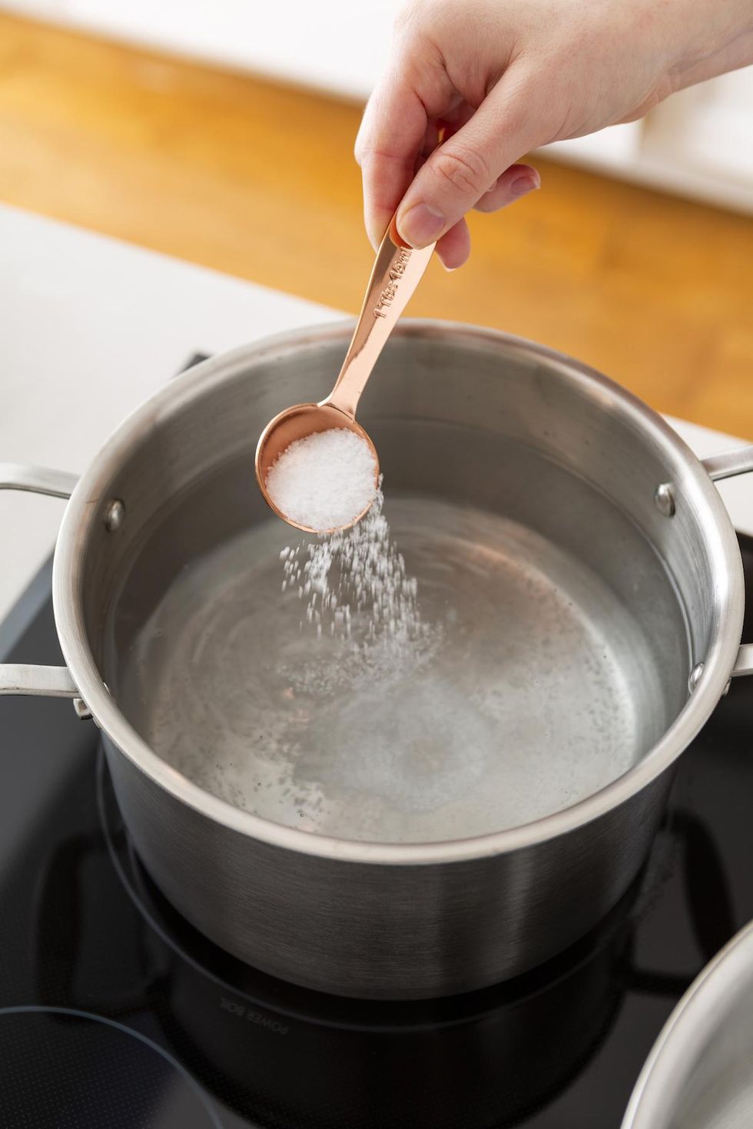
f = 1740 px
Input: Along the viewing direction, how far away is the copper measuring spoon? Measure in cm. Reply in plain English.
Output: Depth: 62.3 centimeters.
